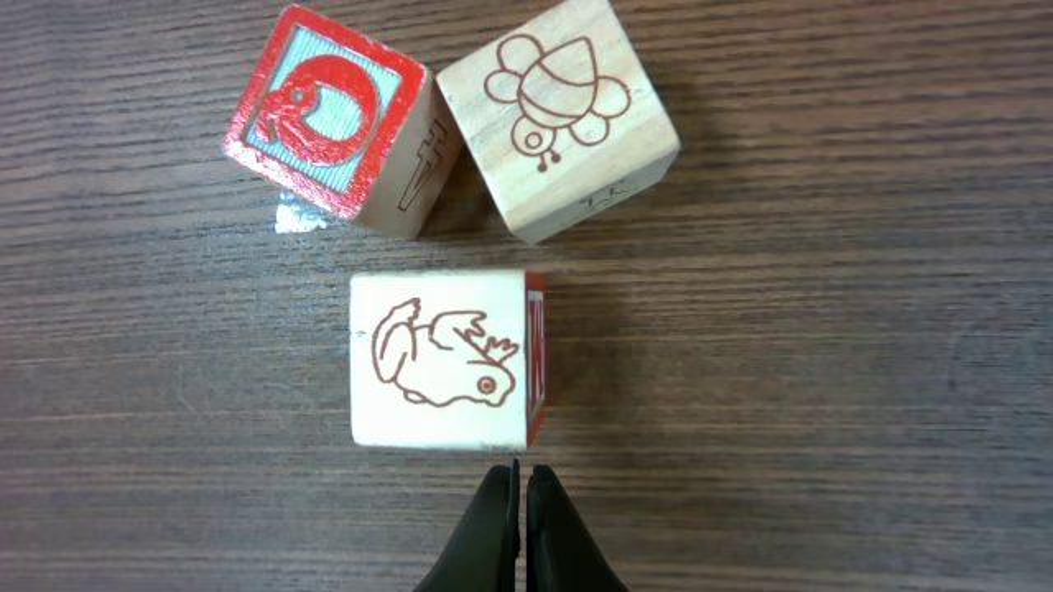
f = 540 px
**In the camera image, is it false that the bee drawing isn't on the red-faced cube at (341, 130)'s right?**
Yes.

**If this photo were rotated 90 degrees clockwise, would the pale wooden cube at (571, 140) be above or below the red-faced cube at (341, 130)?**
Below.

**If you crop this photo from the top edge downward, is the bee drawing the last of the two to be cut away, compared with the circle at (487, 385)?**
No.

